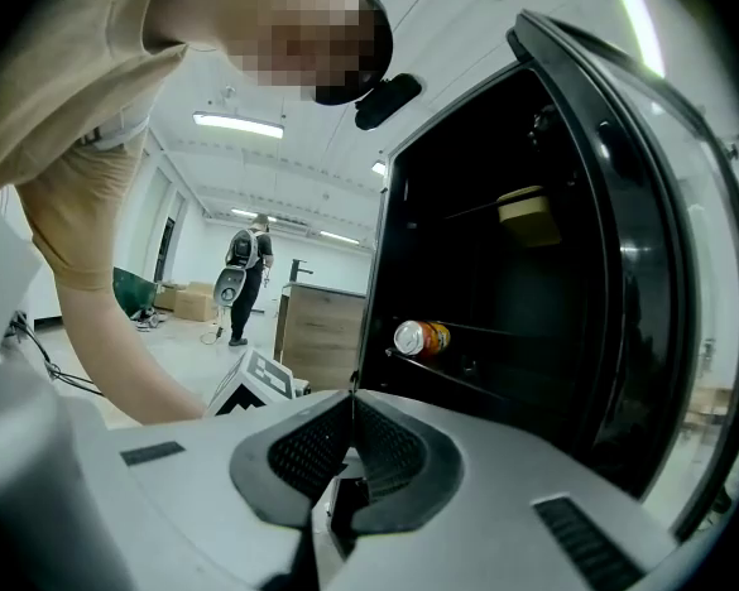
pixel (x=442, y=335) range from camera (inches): 13
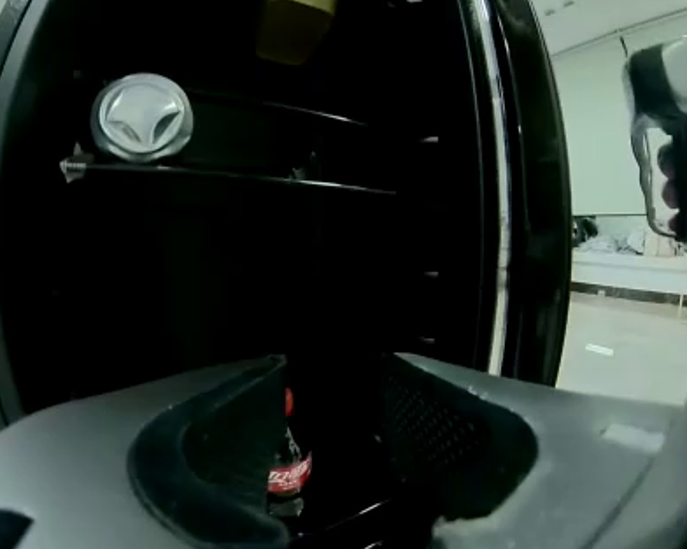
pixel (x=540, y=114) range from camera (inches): 7
